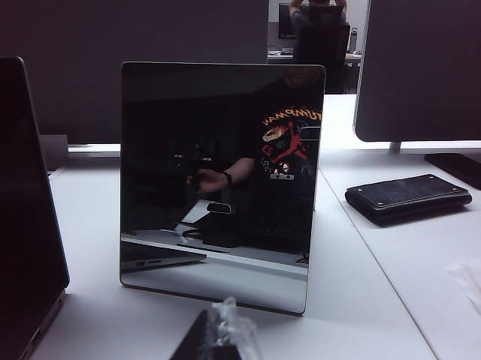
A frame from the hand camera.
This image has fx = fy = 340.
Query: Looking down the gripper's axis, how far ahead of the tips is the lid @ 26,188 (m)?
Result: Roughly 0.178 meters ahead of the tips.
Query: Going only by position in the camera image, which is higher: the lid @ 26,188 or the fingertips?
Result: In the camera image, the lid @ 26,188 appears higher than the fingertips.
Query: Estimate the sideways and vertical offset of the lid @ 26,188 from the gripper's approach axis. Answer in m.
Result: Move the gripper 0.180 meters left and 0.078 meters down.
